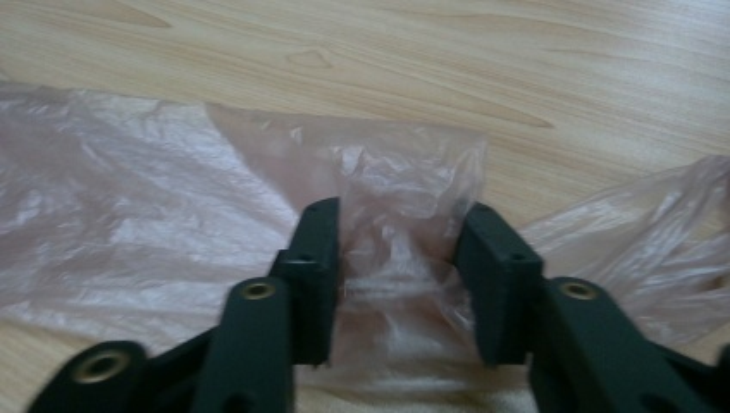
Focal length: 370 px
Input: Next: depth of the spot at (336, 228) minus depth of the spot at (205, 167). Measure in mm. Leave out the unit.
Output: -27
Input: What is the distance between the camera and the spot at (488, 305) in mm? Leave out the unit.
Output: 78
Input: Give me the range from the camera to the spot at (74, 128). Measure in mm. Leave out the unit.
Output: 128
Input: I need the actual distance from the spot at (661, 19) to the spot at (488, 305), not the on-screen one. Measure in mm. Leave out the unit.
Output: 190
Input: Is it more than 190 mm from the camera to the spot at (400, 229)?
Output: no
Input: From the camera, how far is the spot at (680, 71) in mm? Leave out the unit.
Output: 159
